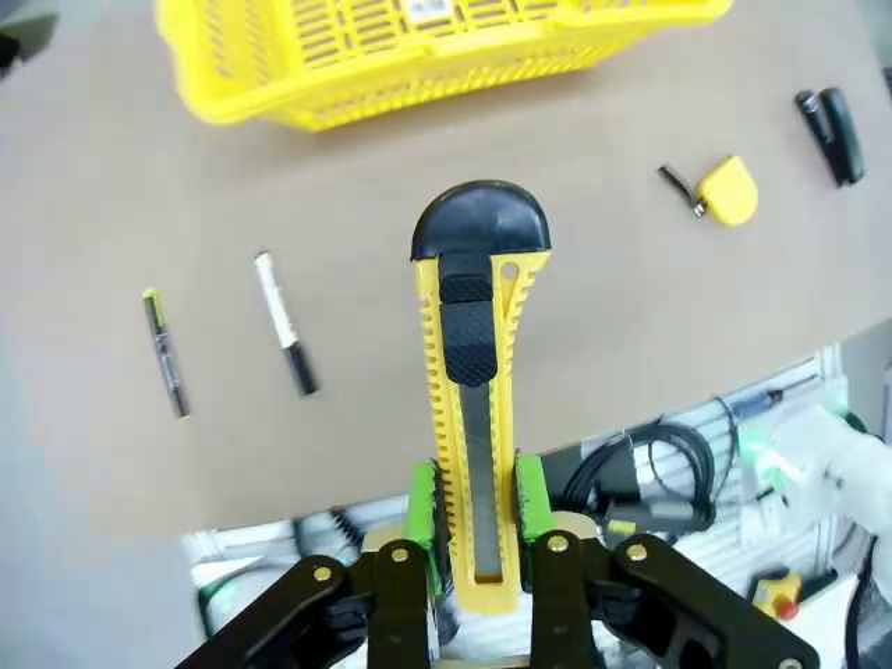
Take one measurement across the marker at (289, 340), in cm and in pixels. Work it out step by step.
Real size ≈ 13.7 cm
Endpoints: (258, 254), (309, 394)
Size in pixels = √((309 - 258)² + (394 - 254)²) = 149 px
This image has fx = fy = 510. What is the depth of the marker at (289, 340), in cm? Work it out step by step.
Distance from the camera = focal length × real size / size in pixels = 510 × 13.7 / 149 = 46.9 cm
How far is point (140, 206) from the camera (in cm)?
42.4
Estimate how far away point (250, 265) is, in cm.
43.8
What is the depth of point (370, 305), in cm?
44.8
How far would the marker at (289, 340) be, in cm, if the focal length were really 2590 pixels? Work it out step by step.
Distance from the camera = focal length × real size / size in pixels = 2590 × 13.7 / 149 = 238.1 cm
